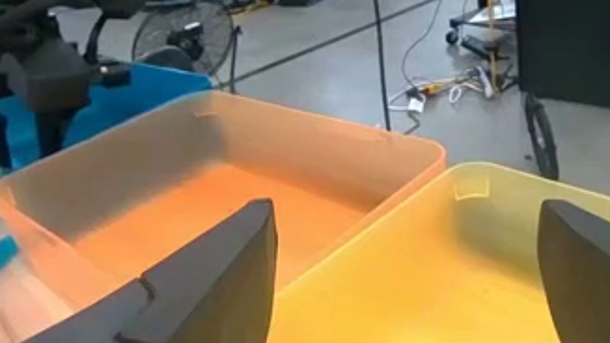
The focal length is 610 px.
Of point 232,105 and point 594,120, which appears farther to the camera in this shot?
point 594,120

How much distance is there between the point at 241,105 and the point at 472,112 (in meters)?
2.181

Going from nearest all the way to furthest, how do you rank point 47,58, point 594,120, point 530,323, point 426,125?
point 530,323 < point 47,58 < point 594,120 < point 426,125

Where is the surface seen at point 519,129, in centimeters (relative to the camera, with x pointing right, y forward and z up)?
(84.5, 230.8, 16.4)

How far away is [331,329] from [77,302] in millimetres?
175

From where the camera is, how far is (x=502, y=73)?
274.2 cm

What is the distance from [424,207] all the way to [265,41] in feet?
12.827

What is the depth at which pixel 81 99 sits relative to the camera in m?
0.481

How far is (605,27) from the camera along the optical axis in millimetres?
2149

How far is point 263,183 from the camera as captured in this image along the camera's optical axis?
0.486 m

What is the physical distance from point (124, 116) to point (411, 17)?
3484mm

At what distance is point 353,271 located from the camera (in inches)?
11.55

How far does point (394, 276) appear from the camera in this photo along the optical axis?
0.323 m

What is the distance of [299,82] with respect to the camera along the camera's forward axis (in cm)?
331.0

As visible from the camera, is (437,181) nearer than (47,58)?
Yes

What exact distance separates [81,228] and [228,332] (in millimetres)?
424

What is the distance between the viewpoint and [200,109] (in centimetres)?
50.5

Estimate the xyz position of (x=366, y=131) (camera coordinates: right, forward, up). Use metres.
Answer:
(0.040, 0.381, 0.026)

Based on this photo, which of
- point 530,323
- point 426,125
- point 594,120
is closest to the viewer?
point 530,323

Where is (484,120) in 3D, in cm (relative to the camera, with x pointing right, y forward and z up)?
(74.1, 243.4, 21.2)

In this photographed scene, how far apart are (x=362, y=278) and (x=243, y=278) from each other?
22.6cm

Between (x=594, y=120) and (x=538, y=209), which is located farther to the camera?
(x=594, y=120)

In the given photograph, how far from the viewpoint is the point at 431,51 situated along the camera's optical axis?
3.277 m
